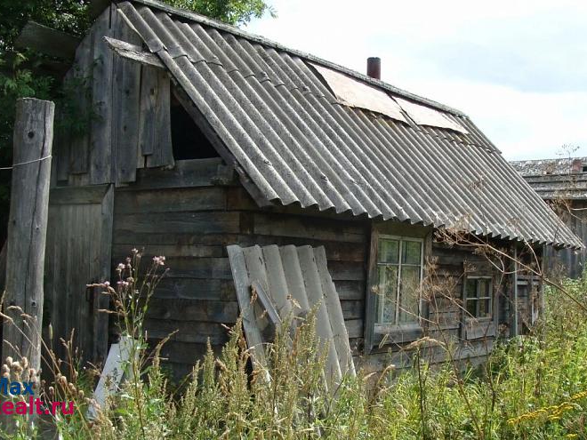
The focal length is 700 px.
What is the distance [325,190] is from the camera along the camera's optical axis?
6980 millimetres

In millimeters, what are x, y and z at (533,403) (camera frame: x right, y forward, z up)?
(1869, 5430, -1428)

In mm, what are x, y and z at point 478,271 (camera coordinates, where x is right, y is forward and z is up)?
(2812, 10628, -786)

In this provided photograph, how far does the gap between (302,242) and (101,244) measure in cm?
225

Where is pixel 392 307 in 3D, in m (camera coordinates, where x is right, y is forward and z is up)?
(1.25, 8.84, -1.10)

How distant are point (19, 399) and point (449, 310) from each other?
24.6ft

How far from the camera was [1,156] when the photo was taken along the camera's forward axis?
28.0 ft

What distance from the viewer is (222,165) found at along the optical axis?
665 centimetres

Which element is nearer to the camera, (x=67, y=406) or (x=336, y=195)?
(x=67, y=406)

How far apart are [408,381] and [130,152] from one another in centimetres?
381

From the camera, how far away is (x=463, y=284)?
1027 centimetres

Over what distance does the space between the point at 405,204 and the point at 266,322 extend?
248cm

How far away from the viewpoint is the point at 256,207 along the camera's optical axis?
6.72 meters

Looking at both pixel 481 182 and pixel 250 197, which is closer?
pixel 250 197

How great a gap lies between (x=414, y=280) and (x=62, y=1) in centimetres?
683

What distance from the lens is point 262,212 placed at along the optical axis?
6839mm

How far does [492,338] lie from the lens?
1151 cm

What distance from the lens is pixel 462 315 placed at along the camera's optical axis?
1023cm

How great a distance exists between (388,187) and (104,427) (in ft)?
18.6

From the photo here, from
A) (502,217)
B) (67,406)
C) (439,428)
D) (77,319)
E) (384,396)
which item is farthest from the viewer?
(502,217)

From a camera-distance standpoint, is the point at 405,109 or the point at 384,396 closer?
the point at 384,396

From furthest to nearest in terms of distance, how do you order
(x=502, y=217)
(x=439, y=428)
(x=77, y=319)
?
(x=502, y=217)
(x=77, y=319)
(x=439, y=428)

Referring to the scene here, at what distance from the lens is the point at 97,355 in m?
7.68
